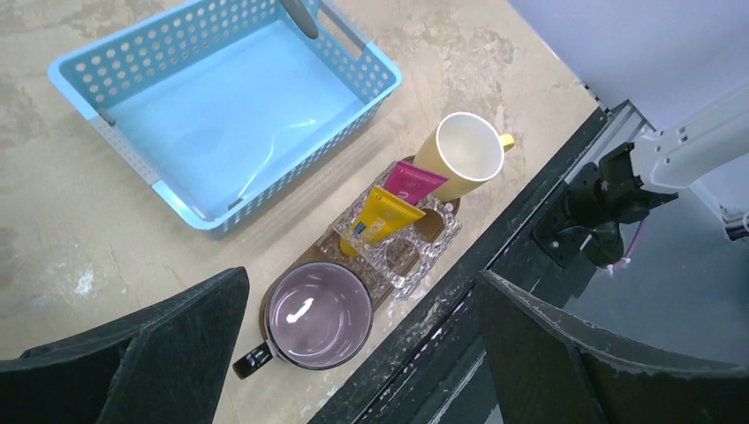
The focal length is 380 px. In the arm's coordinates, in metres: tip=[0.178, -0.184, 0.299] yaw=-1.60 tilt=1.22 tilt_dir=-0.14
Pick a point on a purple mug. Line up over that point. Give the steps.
Purple mug: pixel (315, 308)
Going straight down, the gripper lands at: (293, 325)
Offset right in the image ~ 0.020 m
Offset up in the image ~ 0.019 m
Image right, in the arm's axes = (cos(yaw), sin(yaw)) = (cos(-1.60), sin(-1.60)) = (-0.029, -1.000)
Image up, in the arm's axes = (-sin(yaw), cos(yaw)) = (1.000, -0.029)
Move = offset right * image right + offset up * image up = 0.020 * (-0.029, -1.000) + 0.019 * (1.000, -0.029) = (0.018, -0.021) m
New position = tip + move = (0.178, -0.184) + (0.018, -0.021) = (0.196, -0.205) m
Length of the move = sqrt(0.018**2 + (-0.021)**2) = 0.028 m
Already lined up (within 0.02 m)? 0.028 >= 0.02, so no
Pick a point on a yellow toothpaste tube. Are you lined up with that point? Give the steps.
Yellow toothpaste tube: pixel (389, 214)
Going straight down, the gripper lands at: (293, 325)
Offset right in the image ~ 0.059 m
Offset up in the image ~ 0.083 m
Image right, in the arm's axes = (cos(yaw), sin(yaw)) = (cos(-1.60), sin(-1.60)) = (-0.029, -1.000)
Image up, in the arm's axes = (-sin(yaw), cos(yaw)) = (1.000, -0.029)
Move = offset right * image right + offset up * image up = 0.059 * (-0.029, -1.000) + 0.083 * (1.000, -0.029) = (0.081, -0.061) m
New position = tip + move = (0.178, -0.184) + (0.081, -0.061) = (0.259, -0.245) m
Length of the move = sqrt(0.081**2 + (-0.061)**2) = 0.101 m
Lined up (within 0.02 m)? 0.101 >= 0.02, so no
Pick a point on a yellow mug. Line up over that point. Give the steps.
Yellow mug: pixel (464, 147)
Going straight down, the gripper lands at: (293, 325)
Offset right in the image ~ 0.175 m
Offset up in the image ~ 0.203 m
Image right, in the arm's axes = (cos(yaw), sin(yaw)) = (cos(-1.60), sin(-1.60)) = (-0.029, -1.000)
Image up, in the arm's axes = (-sin(yaw), cos(yaw)) = (1.000, -0.029)
Move = offset right * image right + offset up * image up = 0.175 * (-0.029, -1.000) + 0.203 * (1.000, -0.029) = (0.198, -0.181) m
New position = tip + move = (0.178, -0.184) + (0.198, -0.181) = (0.376, -0.365) m
Length of the move = sqrt(0.198**2 + (-0.181)**2) = 0.268 m
Already lined up (within 0.02 m)? 0.268 >= 0.02, so no
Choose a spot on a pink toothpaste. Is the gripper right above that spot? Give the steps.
Pink toothpaste: pixel (412, 181)
Going straight down, the gripper lands at: (293, 325)
Offset right in the image ~ 0.078 m
Offset up in the image ~ 0.112 m
Image right, in the arm's axes = (cos(yaw), sin(yaw)) = (cos(-1.60), sin(-1.60)) = (-0.029, -1.000)
Image up, in the arm's axes = (-sin(yaw), cos(yaw)) = (1.000, -0.029)
Move = offset right * image right + offset up * image up = 0.078 * (-0.029, -1.000) + 0.112 * (1.000, -0.029) = (0.110, -0.081) m
New position = tip + move = (0.178, -0.184) + (0.110, -0.081) = (0.288, -0.265) m
Length of the move = sqrt(0.110**2 + (-0.081)**2) = 0.137 m
Lined up (within 0.02 m)? 0.137 >= 0.02, so no
